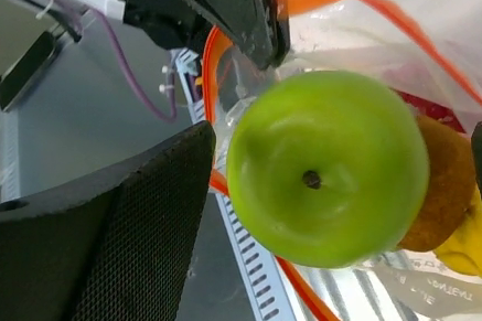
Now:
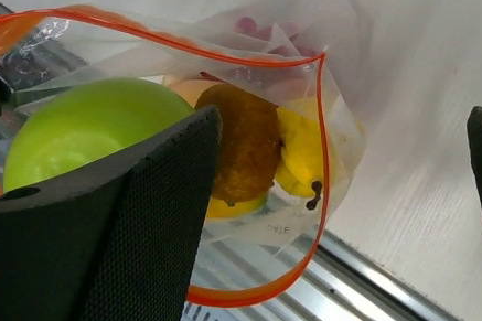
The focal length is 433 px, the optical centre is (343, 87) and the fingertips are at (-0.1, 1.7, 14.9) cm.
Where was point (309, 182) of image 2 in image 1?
out of view
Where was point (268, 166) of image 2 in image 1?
[448, 228]
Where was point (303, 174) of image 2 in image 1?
out of view
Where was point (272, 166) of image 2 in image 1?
[451, 230]
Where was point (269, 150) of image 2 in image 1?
[458, 214]
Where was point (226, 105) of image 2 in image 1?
[438, 147]
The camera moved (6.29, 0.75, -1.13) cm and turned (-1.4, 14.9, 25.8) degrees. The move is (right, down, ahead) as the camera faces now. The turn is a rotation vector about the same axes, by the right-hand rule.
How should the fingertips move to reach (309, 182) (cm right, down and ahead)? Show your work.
Same point in image 1: out of view, so can't triangulate
Estimated depth ≈ 21.3 cm
Right of the camera = (x - centre x) * depth / focal length = (309 - 343) * 21.3 / 433 = -1.7 cm
Down from the camera = (y - centre y) * depth / focal length = (182 - 87) * 21.3 / 433 = 4.7 cm
From the fingertips = (right, down, depth) - fingertips = (-1.7, 4.7, 21.3) - (-0.1, 1.7, 14.9) = (-1.6, 3.0, 6.4) cm
Between the fingers? no
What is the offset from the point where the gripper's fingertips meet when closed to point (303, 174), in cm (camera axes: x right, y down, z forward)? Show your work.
Same point in image 1: out of view, so can't triangulate
Estimated depth ≈ 21.2 cm
Right of the camera = (x - centre x) * depth / focal length = (303 - 343) * 21.2 / 433 = -2.0 cm
Down from the camera = (y - centre y) * depth / focal length = (174 - 87) * 21.2 / 433 = 4.3 cm
From the fingertips = (right, down, depth) - fingertips = (-2.0, 4.3, 21.2) - (-0.1, 1.7, 14.9) = (-1.9, 2.6, 6.3) cm
Between the fingers? no
